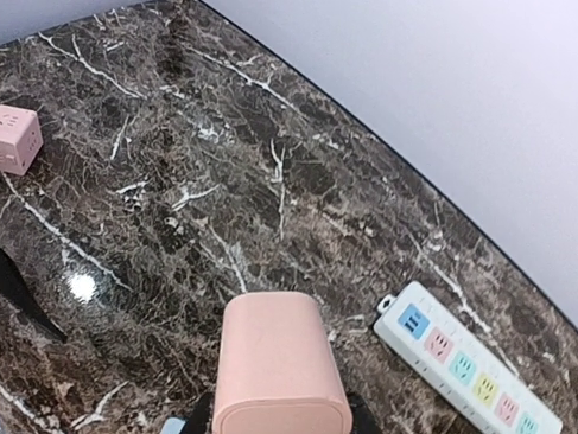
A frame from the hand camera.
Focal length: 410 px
Distance to the surface at (x=442, y=210) exceeds distance to the surface at (x=80, y=403) by how much?

Looks like 293 millimeters.

Estimate how far from the lens the long white power strip near (x=471, y=370) is.

424 millimeters or so.

Which is farther away in this picture, the surface at (x=20, y=295) or the surface at (x=380, y=121)?

I think the surface at (x=380, y=121).

What is the depth value of the surface at (x=410, y=327)?

Roughly 435 millimeters.

Using depth, how far is the long white power strip near (x=471, y=370) from the surface at (x=150, y=123)?

Estimated: 529 millimeters.

Calculate the distance from the surface at (x=20, y=295) to the surface at (x=410, y=327).

That's roughly 384 millimeters.

